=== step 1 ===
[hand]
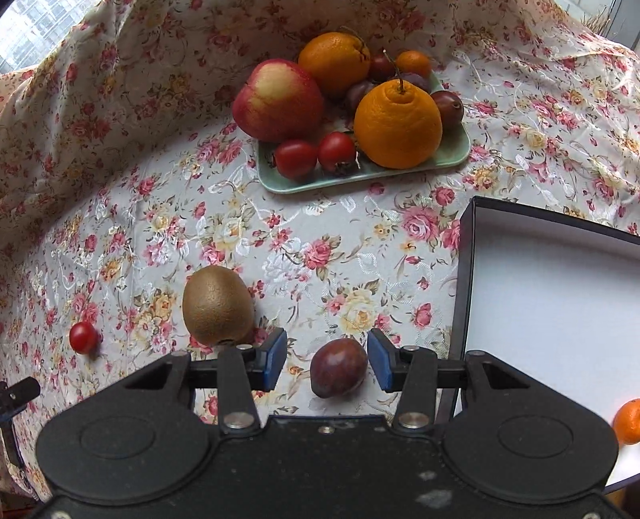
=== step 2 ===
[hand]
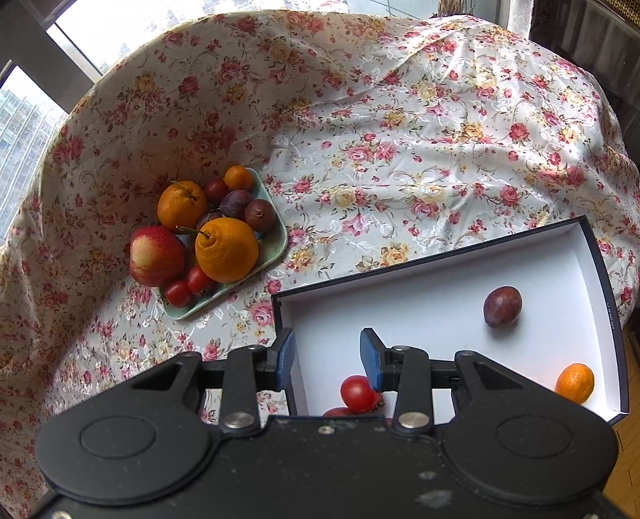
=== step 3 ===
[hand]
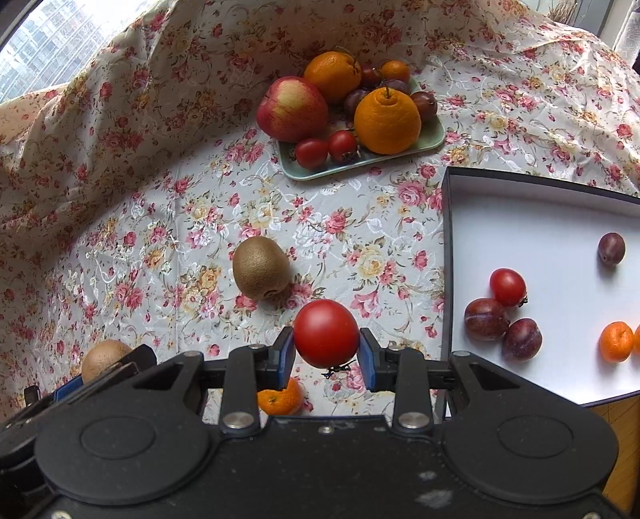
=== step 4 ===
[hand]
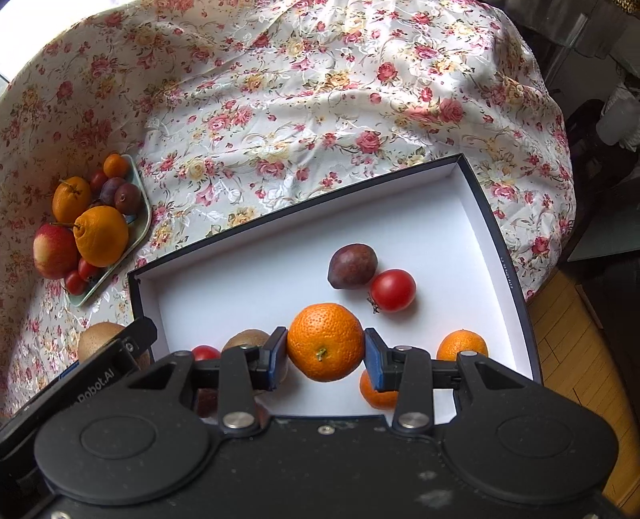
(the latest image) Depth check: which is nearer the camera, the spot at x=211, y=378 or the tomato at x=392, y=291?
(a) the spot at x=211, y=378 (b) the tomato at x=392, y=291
(a) the spot at x=211, y=378
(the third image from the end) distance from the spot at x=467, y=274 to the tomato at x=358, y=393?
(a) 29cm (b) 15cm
(b) 15cm
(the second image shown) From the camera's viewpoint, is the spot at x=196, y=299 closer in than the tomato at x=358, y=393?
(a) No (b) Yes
(a) No
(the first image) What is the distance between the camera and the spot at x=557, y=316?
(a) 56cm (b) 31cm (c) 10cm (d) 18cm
(d) 18cm
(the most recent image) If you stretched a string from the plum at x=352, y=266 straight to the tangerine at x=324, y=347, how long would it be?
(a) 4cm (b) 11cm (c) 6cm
(b) 11cm
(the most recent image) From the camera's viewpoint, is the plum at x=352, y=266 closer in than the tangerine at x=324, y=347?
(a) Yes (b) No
(b) No
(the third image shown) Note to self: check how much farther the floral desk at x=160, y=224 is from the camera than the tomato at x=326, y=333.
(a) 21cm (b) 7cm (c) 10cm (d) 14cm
(a) 21cm
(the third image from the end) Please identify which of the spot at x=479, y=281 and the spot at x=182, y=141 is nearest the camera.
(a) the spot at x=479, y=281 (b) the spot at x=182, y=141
(a) the spot at x=479, y=281
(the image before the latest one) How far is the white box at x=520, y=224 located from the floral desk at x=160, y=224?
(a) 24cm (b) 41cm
(b) 41cm
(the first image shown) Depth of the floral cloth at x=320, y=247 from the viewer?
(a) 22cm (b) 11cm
(a) 22cm
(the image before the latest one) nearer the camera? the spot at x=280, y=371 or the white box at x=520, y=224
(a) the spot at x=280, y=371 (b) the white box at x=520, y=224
(a) the spot at x=280, y=371
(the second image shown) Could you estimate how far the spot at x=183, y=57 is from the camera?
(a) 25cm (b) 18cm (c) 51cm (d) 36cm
(a) 25cm
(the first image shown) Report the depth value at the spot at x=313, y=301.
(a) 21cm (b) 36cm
(a) 21cm
